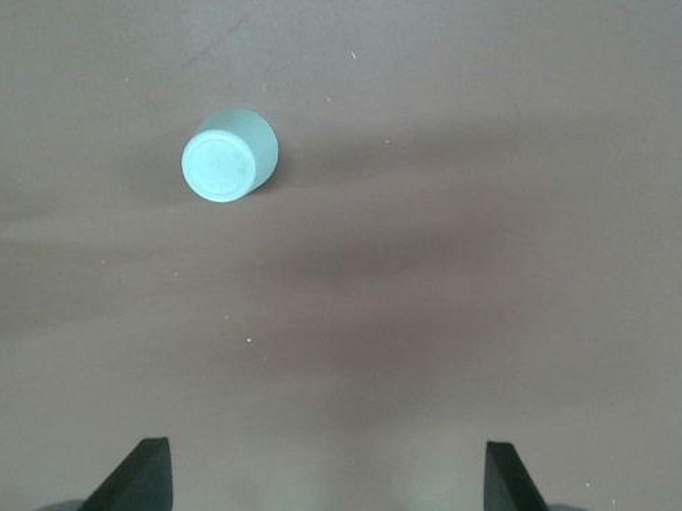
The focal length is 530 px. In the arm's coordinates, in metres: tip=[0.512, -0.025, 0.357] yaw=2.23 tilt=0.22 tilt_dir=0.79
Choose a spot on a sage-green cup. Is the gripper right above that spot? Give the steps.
Sage-green cup: at (230, 157)
Going straight down, the gripper lands at: (341, 198)
Gap right in the picture ≈ -0.082 m
Gap up in the picture ≈ 0.052 m
Picture right, in the arm's axes = (cos(yaw), sin(yaw)) = (cos(2.23), sin(2.23)) = (-0.612, 0.790)
Picture up, in the arm's axes = (-sin(yaw), cos(yaw)) = (-0.790, -0.612)
Move = gap right * picture right + gap up * picture up = -0.082 * (-0.612, 0.790) + 0.052 * (-0.790, -0.612) = (0.009, -0.097) m
Goal = tip + move = (0.512, -0.025) + (0.009, -0.097) = (0.521, -0.122) m
Length of the move = sqrt(0.009^2 + (-0.097)^2) = 0.097 m
Lined up (within 0.02 m)? 0.097 >= 0.02, so no
